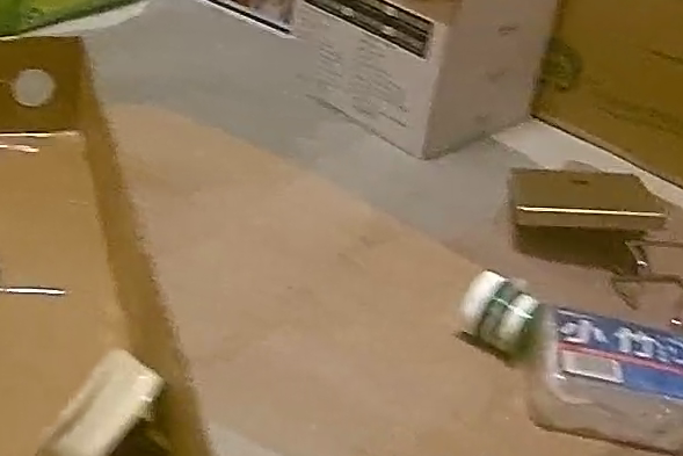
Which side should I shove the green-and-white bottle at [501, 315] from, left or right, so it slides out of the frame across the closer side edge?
left
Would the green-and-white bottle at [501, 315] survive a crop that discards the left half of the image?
yes
